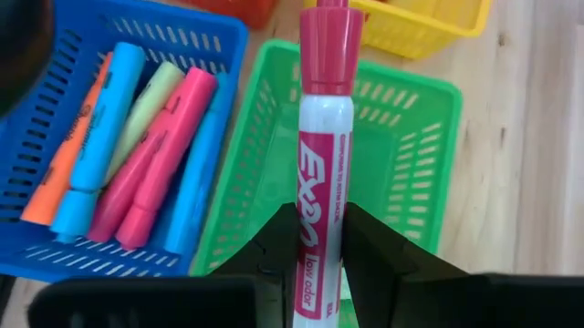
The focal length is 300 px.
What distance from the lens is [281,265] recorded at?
62mm

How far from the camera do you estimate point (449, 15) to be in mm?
200

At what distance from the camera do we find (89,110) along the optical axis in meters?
0.18

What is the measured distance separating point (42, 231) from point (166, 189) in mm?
75

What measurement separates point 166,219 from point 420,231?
157mm

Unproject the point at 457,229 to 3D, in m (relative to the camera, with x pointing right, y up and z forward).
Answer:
(0.115, -0.044, 0.205)

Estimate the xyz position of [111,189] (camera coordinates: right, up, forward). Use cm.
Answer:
(-11.5, -1.5, 18.5)

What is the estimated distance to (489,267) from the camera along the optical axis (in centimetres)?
20.2

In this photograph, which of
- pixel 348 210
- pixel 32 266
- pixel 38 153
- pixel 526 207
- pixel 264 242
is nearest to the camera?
pixel 264 242

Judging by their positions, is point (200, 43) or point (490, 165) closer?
point (200, 43)

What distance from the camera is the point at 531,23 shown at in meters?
0.23

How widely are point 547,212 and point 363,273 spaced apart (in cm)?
20.9

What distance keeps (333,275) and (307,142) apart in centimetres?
4.2

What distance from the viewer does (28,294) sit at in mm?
190

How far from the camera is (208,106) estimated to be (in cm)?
18.9

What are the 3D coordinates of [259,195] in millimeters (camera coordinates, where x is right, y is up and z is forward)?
(-24, -20, 204)

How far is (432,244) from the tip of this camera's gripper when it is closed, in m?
0.07

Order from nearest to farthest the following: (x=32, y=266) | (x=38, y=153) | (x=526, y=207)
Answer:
1. (x=32, y=266)
2. (x=38, y=153)
3. (x=526, y=207)

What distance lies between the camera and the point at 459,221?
0.21 m

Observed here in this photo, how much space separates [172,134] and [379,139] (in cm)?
13.8

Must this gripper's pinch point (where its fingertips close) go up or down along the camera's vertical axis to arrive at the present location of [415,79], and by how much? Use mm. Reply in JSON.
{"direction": "up", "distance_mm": 67}

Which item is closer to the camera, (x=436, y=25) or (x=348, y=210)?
(x=348, y=210)

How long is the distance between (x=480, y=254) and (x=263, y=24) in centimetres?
22.7

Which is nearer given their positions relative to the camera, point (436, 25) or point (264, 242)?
point (264, 242)

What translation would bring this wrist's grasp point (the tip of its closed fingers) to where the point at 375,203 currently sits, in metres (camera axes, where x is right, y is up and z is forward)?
(0.046, -0.006, 0.094)

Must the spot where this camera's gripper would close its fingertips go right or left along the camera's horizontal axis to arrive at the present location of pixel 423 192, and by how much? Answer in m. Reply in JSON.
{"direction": "right", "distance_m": 0.062}

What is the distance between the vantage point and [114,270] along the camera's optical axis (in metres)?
0.16
